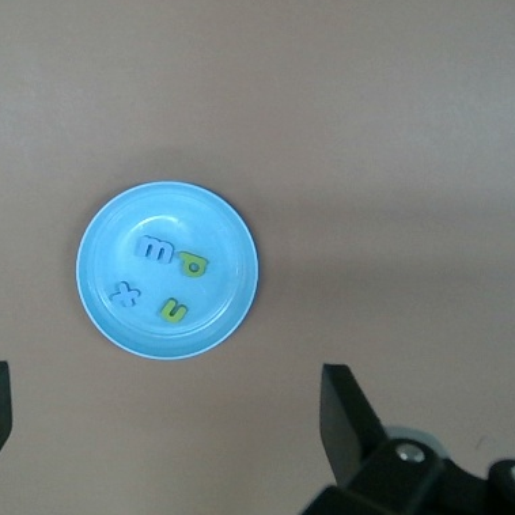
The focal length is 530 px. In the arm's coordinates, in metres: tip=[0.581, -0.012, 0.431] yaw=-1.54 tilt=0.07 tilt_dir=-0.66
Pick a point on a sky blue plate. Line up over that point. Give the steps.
Sky blue plate: pixel (194, 215)
Going straight down, the gripper lands at: (174, 235)
Gap right in the image ~ 0.024 m
Gap up in the image ~ 0.023 m
Image right, in the arm's axes = (cos(yaw), sin(yaw)) = (cos(-1.54), sin(-1.54)) = (0.031, -1.000)
Image up, in the arm's axes = (-sin(yaw), cos(yaw)) = (1.000, 0.031)
Move = gap right * image right + gap up * image up = 0.024 * (0.031, -1.000) + 0.023 * (1.000, 0.031) = (0.024, -0.023) m
Goal = tip + move = (0.581, -0.012) + (0.024, -0.023) = (0.605, -0.035) m
Distance to move = sqrt(0.024**2 + (-0.023)**2) = 0.033 m
Lined up already (within 0.02 m)? 0.033 >= 0.02, so no
